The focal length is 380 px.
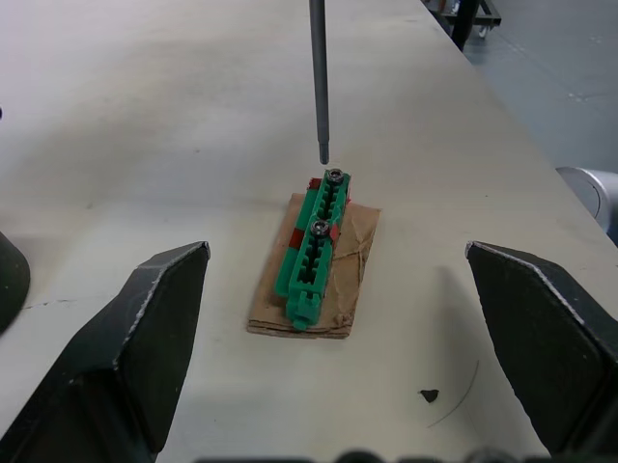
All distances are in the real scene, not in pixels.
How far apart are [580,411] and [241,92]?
0.557ft

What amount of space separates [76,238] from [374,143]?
11.1 centimetres

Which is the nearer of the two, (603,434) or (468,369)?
(603,434)

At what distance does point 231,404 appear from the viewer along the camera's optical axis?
8.8 cm

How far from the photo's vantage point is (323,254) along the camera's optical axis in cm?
10.6

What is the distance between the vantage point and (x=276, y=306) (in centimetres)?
10.4

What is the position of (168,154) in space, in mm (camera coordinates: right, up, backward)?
(-53, 31, -148)

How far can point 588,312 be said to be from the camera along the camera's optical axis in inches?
2.51

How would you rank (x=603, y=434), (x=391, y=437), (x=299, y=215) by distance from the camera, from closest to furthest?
(x=603, y=434)
(x=391, y=437)
(x=299, y=215)

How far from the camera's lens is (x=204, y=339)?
99 mm

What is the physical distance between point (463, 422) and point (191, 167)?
4.69 inches

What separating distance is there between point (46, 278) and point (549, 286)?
0.419 ft

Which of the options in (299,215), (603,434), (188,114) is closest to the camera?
(603,434)

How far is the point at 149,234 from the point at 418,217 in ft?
0.286

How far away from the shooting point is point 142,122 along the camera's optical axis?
6.41 inches

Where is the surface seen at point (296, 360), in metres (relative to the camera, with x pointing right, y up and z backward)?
(-0.002, -0.032, -0.095)

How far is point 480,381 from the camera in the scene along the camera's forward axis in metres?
0.092

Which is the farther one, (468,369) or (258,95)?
(258,95)

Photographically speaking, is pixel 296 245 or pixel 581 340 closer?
pixel 581 340

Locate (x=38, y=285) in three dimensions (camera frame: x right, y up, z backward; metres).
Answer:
(-0.077, -0.015, -0.109)

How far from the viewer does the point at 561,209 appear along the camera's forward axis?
127mm

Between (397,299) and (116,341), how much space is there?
0.072 m

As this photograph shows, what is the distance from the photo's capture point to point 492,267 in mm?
88
